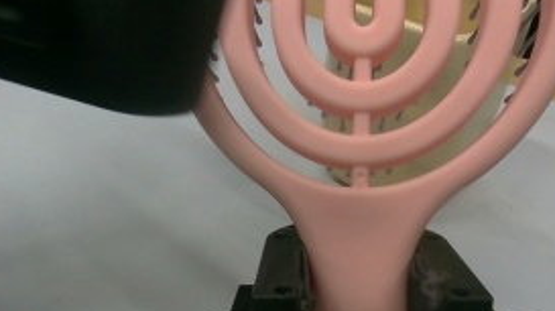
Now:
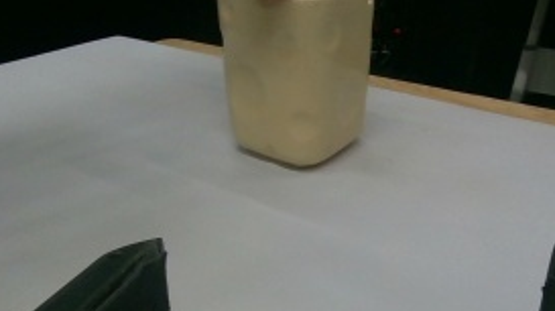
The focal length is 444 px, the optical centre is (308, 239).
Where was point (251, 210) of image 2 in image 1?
hidden
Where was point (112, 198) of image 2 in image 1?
[190, 247]
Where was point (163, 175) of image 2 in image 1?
[244, 212]
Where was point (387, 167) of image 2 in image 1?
[506, 218]
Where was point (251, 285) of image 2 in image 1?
out of view
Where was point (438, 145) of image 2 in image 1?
out of view
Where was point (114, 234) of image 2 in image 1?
[198, 309]
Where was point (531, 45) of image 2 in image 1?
out of view
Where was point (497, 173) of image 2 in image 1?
out of view
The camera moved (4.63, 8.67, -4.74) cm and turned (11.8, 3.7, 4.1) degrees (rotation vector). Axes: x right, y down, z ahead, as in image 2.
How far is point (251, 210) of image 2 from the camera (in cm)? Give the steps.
In image 1: hidden, so can't triangulate
Depth ≈ 27.3 cm
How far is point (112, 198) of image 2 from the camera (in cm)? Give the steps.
In image 1: (190, 247)
Lens distortion: small
Without the rotation = (190, 247) rotated by (-11.8, -3.7, -4.1) degrees = (159, 351)
Parallax in y = 351 − 198 = 153 px
Pixels from centre = 351 − 239 = 112 px
Depth = (focal length × move down − pixels from centre × move ahead) / parallax = (444 × 8.67 − 112 × (-4.74)) / 153 = (3849.48 − (-530.88)) / 153 = 4380.36 / 153 = 28.6 cm
